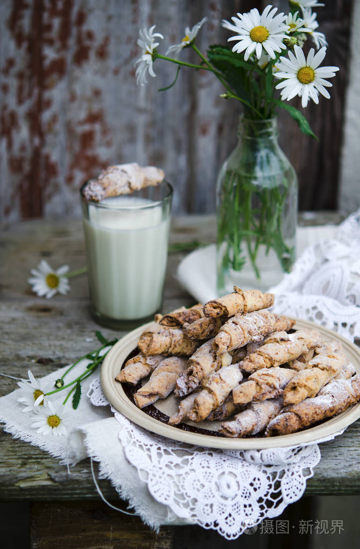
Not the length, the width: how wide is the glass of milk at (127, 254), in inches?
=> ~3.5in
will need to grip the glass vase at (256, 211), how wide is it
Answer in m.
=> ~0.090m
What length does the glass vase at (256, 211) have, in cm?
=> ~19.2cm
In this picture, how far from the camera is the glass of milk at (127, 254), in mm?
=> ~921mm
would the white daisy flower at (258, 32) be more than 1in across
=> yes
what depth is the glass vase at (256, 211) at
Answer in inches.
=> ~37.8in
